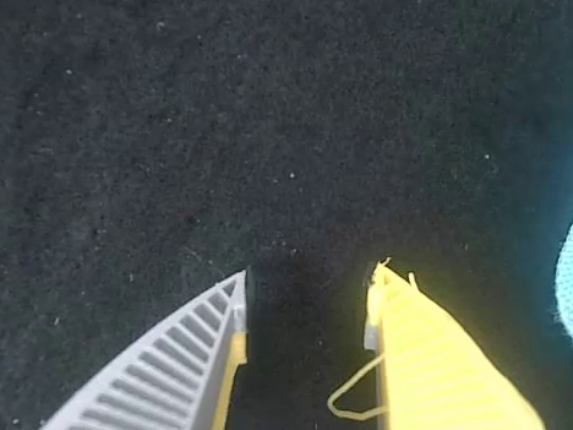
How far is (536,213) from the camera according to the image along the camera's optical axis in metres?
0.146

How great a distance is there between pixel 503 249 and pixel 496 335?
0.022m

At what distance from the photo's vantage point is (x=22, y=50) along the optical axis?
0.435ft

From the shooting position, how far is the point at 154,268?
13.3 centimetres

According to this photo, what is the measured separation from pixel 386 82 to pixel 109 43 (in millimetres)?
68

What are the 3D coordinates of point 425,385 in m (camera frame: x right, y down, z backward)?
(0.023, 0.028, -0.092)

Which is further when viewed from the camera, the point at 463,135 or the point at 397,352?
the point at 463,135

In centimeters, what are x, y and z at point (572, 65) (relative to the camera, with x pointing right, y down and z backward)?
(7.7, -4.0, -14.8)

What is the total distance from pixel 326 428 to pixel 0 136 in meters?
0.102

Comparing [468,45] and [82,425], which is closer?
[82,425]

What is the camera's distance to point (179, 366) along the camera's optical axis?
9.8 cm

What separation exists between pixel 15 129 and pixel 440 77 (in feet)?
0.341

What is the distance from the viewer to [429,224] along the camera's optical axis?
0.465ft

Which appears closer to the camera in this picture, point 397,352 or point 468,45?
point 397,352

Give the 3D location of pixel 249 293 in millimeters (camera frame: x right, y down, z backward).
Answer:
(-9, 19, -135)

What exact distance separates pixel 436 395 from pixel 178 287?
6.7cm

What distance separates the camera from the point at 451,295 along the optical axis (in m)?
0.143

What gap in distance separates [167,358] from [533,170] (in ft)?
0.345

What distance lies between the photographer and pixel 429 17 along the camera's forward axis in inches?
5.65

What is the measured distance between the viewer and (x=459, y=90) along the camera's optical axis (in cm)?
14.4

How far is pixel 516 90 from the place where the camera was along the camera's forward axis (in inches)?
5.75
